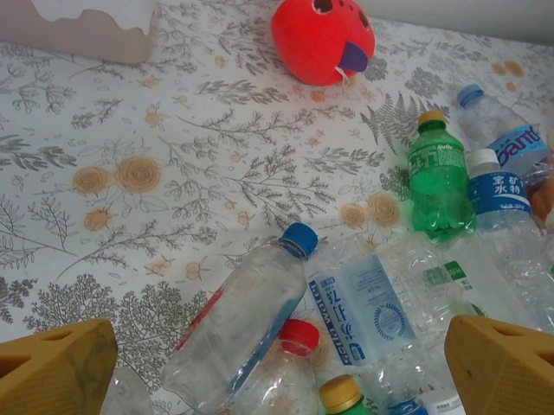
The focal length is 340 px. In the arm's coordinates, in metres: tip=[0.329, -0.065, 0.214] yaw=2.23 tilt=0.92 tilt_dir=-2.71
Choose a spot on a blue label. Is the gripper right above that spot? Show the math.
Blue label: pixel (499, 190)
Going straight down, the gripper lands at: (215, 355)
Offset right in the image ≈ 0.294 m
Offset up in the image ≈ 0.162 m
Image right, in the arm's axes = (cos(yaw), sin(yaw)) = (cos(2.23), sin(2.23)) = (-0.612, 0.790)
Image up, in the arm's axes = (-sin(yaw), cos(yaw)) = (-0.790, -0.612)
Move = offset right · image right + offset up · image up = 0.294 · (-0.612, 0.790) + 0.162 · (-0.790, -0.612) = (-0.308, 0.133) m
Target = tip + move = (0.329, -0.065) + (-0.308, 0.133) = (0.021, 0.068) m
Distance to move = √((-0.308)² + 0.133²) = 0.335 m
Lined up (within 0.02 m)? 0.335 ≥ 0.02, so no
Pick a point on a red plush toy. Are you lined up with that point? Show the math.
Red plush toy: pixel (324, 38)
Going straight down, the gripper lands at: (215, 355)
Offset right in the image ≈ 0.089 m
Offset up in the image ≈ 0.301 m
Image right, in the arm's axes = (cos(yaw), sin(yaw)) = (cos(2.23), sin(2.23)) = (-0.612, 0.790)
Image up, in the arm's axes = (-sin(yaw), cos(yaw)) = (-0.790, -0.612)
Move = offset right · image right + offset up · image up = 0.089 · (-0.612, 0.790) + 0.301 · (-0.790, -0.612) = (-0.292, -0.114) m
Target = tip + move = (0.329, -0.065) + (-0.292, -0.114) = (0.037, -0.179) m
Distance to move = √((-0.292)² + (-0.114)²) = 0.313 m
Lined up (within 0.02 m)? 0.313 ≥ 0.02, so no
